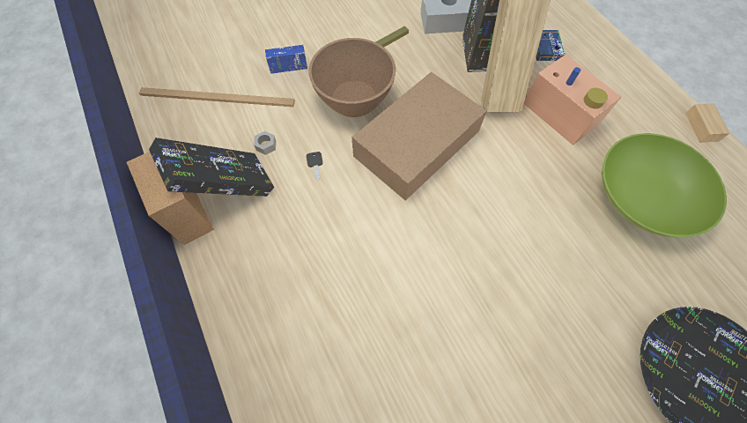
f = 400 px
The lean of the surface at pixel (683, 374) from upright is 90°.
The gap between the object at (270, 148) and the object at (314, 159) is 5.4cm.
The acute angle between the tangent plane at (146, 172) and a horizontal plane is 0°.
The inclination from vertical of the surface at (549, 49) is 88°.
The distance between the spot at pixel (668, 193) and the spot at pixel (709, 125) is 15.0cm.
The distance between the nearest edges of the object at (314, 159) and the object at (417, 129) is 5.1cm.
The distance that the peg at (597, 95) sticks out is 1.3cm.
